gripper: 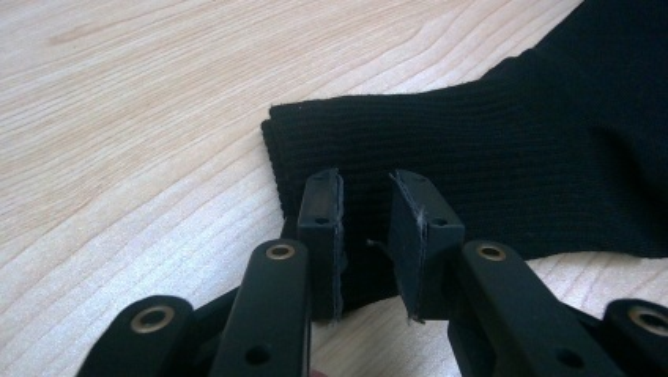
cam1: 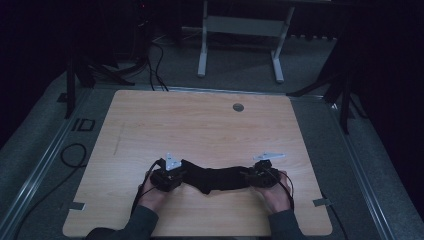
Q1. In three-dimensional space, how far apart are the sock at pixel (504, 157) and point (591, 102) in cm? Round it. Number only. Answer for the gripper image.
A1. 6

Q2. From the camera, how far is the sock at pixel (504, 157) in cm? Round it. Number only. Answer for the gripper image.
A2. 12

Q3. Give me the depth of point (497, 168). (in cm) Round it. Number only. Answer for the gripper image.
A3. 11

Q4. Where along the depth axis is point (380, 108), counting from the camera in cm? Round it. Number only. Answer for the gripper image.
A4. 12

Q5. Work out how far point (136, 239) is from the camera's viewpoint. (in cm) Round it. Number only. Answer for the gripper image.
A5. 12

